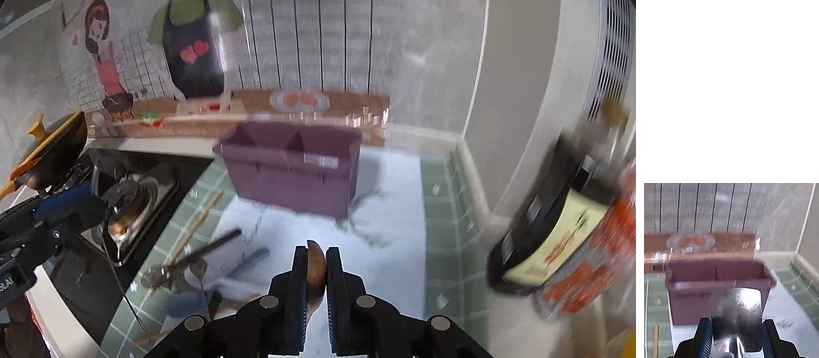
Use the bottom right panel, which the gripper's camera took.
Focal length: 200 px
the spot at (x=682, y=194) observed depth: 0.409 m.
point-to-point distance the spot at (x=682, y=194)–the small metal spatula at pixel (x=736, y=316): 0.361 m.
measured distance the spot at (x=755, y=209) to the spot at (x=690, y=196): 0.163 m.
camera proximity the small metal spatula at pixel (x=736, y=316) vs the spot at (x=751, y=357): The small metal spatula at pixel (x=736, y=316).
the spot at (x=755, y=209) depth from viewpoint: 0.481 m.
